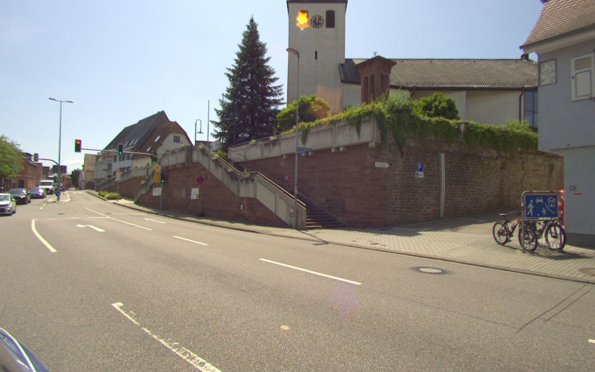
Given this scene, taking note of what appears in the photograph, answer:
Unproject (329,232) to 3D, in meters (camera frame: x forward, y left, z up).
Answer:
(15.12, -1.44, -2.01)

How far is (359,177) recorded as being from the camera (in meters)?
16.9

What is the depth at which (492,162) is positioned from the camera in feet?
67.6

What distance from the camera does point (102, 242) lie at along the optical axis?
10859mm

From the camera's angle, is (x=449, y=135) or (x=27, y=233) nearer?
(x=27, y=233)

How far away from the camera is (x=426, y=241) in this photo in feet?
37.8

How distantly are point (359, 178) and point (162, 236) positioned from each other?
9.34m

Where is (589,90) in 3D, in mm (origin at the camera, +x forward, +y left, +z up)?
(9308, -7934, 2522)

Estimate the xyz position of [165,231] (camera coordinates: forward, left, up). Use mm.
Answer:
(15378, 5937, -2008)

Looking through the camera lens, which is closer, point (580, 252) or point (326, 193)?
point (580, 252)

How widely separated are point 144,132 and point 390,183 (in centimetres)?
6819

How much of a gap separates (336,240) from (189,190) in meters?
19.0

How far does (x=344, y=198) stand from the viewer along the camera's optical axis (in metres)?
17.7

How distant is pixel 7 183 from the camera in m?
61.1

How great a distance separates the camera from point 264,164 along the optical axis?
2393 cm

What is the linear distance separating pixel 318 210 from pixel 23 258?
13.4 m

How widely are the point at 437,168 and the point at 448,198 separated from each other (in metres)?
1.75

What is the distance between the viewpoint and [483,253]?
9214mm

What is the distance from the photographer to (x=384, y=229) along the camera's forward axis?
1588cm

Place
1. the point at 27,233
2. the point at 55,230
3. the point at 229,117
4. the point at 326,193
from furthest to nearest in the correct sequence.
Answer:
the point at 229,117 > the point at 326,193 > the point at 55,230 > the point at 27,233

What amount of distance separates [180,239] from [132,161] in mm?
62274

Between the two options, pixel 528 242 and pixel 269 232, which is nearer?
pixel 528 242

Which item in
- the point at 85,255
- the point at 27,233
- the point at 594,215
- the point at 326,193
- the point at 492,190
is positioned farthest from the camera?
the point at 492,190
